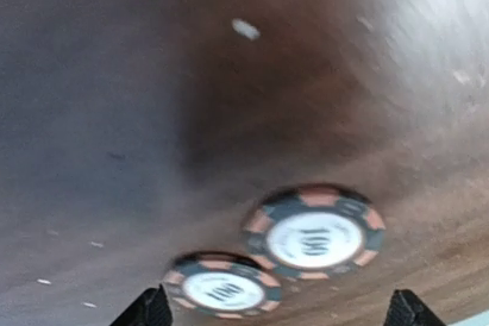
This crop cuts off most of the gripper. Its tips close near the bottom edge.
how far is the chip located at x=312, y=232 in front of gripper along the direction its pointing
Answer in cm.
2.4 cm
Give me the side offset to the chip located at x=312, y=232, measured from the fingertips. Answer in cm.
Right: 1.0 cm
